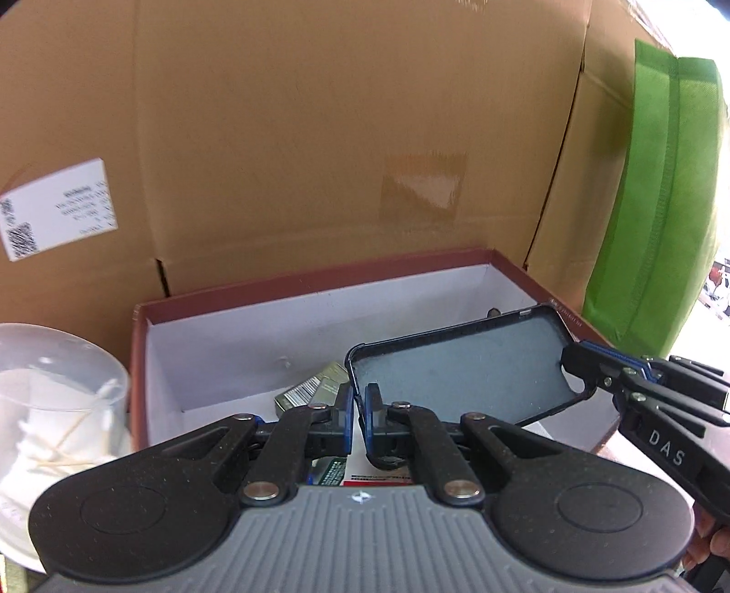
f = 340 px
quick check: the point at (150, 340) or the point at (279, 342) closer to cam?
The point at (150, 340)
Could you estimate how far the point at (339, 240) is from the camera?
0.220 meters
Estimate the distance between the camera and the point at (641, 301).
0.256 meters
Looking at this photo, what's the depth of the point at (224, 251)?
0.187 meters
